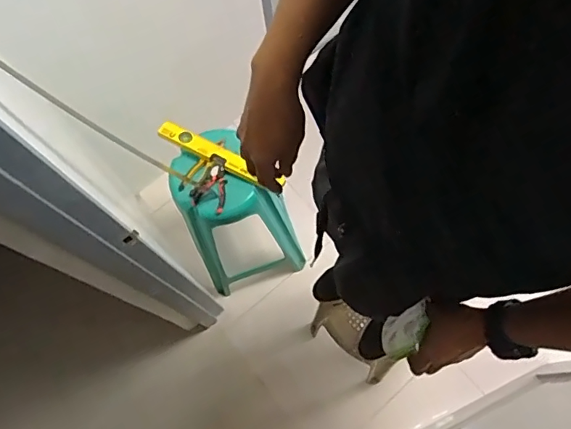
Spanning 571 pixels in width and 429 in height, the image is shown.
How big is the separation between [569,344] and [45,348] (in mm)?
2276

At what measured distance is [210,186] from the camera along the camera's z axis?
137.3cm

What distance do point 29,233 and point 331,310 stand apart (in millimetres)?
961

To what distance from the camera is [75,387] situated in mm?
2263

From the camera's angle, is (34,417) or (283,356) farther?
(34,417)

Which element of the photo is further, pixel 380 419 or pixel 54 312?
pixel 54 312

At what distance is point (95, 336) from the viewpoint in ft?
7.743

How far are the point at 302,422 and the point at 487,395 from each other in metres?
0.663

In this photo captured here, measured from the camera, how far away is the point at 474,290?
0.580 m

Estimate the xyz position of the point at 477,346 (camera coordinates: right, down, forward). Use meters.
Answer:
(0.257, 0.176, 0.639)

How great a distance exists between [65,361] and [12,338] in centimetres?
24.7

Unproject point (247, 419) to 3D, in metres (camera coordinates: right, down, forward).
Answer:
(-0.139, 0.747, 1.795)

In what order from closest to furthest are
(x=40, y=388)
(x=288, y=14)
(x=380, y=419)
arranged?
1. (x=288, y=14)
2. (x=380, y=419)
3. (x=40, y=388)

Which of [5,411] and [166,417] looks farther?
[5,411]

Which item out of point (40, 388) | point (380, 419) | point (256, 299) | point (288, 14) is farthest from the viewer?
point (40, 388)

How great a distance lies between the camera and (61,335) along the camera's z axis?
2.288 metres

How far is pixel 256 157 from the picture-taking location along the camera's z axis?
0.568 meters

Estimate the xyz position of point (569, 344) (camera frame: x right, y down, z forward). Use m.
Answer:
(0.302, 0.138, 0.505)

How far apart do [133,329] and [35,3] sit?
1.576 metres

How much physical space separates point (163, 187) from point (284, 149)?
5.526ft

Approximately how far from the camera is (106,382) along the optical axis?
2.326 m

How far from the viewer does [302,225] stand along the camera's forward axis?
1.187 metres

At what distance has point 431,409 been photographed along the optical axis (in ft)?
5.676
